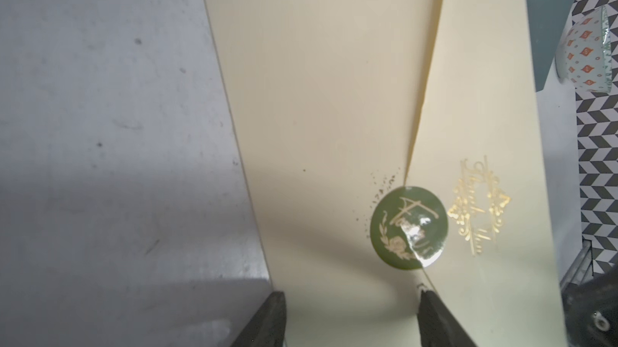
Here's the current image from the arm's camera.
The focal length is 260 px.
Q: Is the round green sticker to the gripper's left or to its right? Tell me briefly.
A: Going by the photo, right.
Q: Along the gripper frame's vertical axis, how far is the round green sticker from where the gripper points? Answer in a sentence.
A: The round green sticker is 0.020 m up.
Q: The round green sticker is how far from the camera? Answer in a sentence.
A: The round green sticker sits about 0.097 m away.
